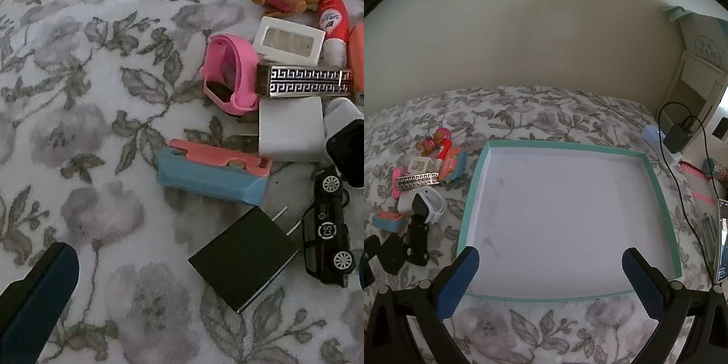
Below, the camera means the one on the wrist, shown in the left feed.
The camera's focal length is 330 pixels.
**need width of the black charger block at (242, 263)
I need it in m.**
0.050 meters

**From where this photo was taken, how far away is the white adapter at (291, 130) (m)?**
0.206 meters

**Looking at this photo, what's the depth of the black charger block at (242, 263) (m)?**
0.174 meters

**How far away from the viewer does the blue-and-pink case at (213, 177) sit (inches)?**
7.7 inches

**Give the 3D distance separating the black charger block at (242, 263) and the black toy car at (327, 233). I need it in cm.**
4.9 centimeters

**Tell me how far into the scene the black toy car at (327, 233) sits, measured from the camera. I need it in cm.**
17.2 centimeters

